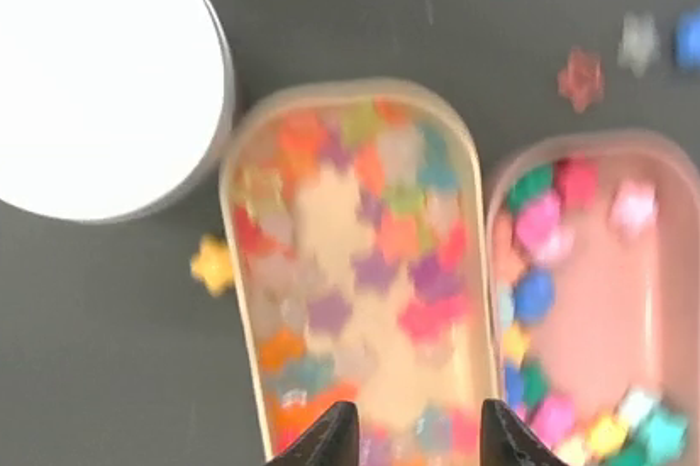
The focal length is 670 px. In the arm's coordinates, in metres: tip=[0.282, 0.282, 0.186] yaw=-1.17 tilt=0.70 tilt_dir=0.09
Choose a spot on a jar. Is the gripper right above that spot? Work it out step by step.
Jar: at (56, 65)
Where the gripper would land: (335, 295)
Gap right in the image ≈ -0.084 m
Gap up in the image ≈ 0.081 m
Image right, in the arm's axes = (cos(yaw), sin(yaw)) = (cos(-1.17), sin(-1.17)) = (0.390, -0.921)
Image up, in the arm's axes = (-sin(yaw), cos(yaw)) = (0.921, 0.390)
Move = gap right * image right + gap up * image up = -0.084 * (0.390, -0.921) + 0.081 * (0.921, 0.390) = (0.042, 0.109) m
Goal = tip + move = (0.282, 0.282) + (0.042, 0.109) = (0.324, 0.391) m
Distance to move = sqrt(0.042^2 + 0.109^2) = 0.117 m
Lined up (within 0.02 m)? 0.117 >= 0.02, so no
